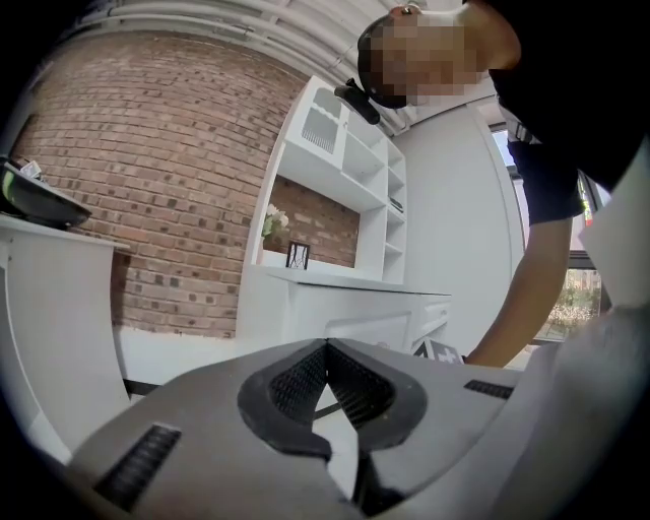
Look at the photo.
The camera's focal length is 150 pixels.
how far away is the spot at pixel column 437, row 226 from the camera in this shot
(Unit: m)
about 1.208m

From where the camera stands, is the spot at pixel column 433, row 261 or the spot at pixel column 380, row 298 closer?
the spot at pixel column 380, row 298

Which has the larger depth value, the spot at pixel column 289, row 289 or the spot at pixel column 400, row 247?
the spot at pixel column 400, row 247

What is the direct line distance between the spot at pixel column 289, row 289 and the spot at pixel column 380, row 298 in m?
about 0.191m

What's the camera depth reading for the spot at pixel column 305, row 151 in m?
about 0.611m

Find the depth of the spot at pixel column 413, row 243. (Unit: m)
about 1.363m

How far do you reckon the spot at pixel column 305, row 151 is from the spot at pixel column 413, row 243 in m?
about 1.254m

